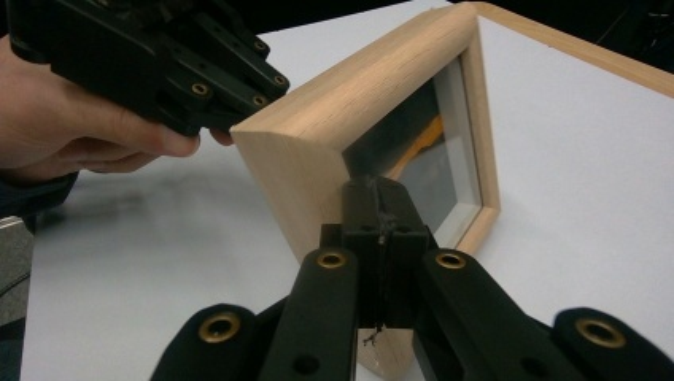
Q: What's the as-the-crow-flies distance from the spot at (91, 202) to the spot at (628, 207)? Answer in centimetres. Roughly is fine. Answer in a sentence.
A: The estimated distance from the spot at (628, 207) to the spot at (91, 202) is 36 cm.
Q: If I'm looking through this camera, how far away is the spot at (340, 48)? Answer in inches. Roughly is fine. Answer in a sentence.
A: The spot at (340, 48) appears at a camera distance of 16 in.
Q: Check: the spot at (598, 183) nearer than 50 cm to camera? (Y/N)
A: Y
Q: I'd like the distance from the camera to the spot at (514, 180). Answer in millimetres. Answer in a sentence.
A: The spot at (514, 180) appears at a camera distance of 241 mm.
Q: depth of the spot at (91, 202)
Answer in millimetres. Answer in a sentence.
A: The estimated depth of the spot at (91, 202) from the camera is 236 mm.
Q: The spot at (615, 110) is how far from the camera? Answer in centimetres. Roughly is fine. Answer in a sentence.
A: The spot at (615, 110) appears at a camera distance of 30 cm.
